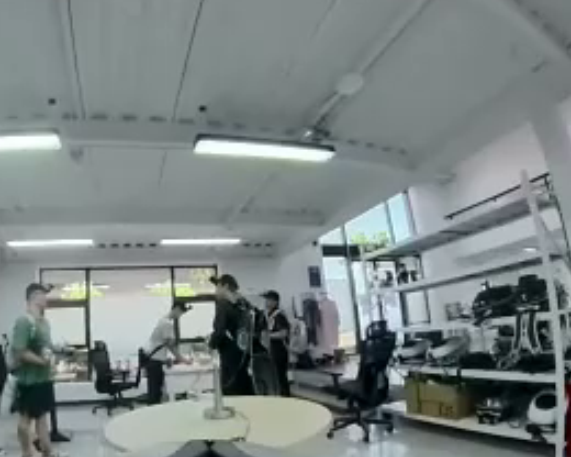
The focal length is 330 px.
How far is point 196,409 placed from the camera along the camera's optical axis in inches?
57.29

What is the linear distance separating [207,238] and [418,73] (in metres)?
3.47

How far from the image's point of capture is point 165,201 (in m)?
3.94

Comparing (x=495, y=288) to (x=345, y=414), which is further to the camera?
(x=345, y=414)

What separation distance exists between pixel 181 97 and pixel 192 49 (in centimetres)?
47.0

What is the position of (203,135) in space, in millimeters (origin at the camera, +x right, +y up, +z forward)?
(-578, 690, 2344)

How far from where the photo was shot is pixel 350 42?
6.988 ft

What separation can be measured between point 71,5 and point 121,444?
2.12m

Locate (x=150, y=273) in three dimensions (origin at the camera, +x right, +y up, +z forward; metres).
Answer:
(-2.174, -0.709, 5.019)

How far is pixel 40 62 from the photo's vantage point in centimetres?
164.9

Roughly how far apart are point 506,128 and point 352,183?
1.90 meters

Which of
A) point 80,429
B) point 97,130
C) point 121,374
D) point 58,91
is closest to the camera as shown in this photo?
point 58,91

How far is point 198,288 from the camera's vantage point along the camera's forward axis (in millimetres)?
5211

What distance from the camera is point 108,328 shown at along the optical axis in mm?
4527

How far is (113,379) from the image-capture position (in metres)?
4.41

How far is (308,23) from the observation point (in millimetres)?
1933

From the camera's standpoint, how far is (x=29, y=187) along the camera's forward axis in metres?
2.92

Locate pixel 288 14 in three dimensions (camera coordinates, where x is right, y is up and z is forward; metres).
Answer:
(0.061, 1.264, 1.847)

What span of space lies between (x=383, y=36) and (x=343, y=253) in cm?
434.4

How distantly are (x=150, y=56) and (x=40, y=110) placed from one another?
992 millimetres

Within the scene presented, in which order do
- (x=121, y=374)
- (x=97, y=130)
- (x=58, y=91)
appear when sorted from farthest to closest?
(x=121, y=374) > (x=97, y=130) > (x=58, y=91)

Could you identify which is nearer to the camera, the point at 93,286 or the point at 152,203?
the point at 152,203

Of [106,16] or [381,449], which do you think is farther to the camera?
[381,449]
